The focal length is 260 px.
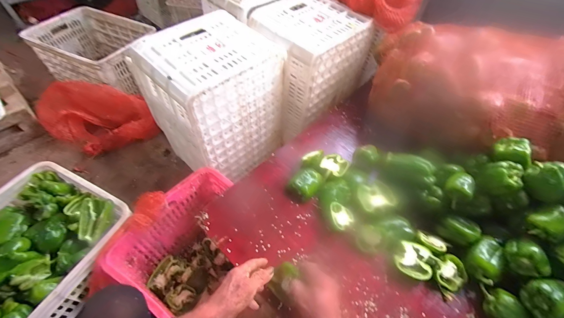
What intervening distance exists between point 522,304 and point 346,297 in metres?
0.324

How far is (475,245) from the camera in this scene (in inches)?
22.53

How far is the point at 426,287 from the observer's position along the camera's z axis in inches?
23.43

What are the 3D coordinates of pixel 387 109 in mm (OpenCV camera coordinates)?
(313, -148, 778)

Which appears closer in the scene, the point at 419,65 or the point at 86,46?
the point at 419,65

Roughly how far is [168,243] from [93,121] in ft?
2.477

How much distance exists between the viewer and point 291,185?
2.320ft

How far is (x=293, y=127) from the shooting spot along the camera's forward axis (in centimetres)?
109.3

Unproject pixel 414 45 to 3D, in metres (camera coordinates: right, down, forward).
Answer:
(0.366, -0.313, 0.726)

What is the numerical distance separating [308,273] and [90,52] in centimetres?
164.5

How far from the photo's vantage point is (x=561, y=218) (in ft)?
1.652

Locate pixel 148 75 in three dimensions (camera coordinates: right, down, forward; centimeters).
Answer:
(-36.9, -23.0, 72.8)

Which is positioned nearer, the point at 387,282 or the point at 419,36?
the point at 387,282

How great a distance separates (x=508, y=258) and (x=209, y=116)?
0.761 metres

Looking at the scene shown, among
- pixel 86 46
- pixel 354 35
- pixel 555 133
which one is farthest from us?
pixel 86 46

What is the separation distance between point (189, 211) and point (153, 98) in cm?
38.1

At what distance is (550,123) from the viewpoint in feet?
1.974

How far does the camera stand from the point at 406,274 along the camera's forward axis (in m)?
0.585

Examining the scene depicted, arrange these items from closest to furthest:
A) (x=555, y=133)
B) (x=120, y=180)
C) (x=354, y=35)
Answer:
(x=555, y=133), (x=354, y=35), (x=120, y=180)

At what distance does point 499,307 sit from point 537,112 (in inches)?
17.39

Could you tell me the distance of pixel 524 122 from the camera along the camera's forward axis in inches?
24.25

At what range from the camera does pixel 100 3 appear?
1978 millimetres

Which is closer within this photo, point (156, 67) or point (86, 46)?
point (156, 67)
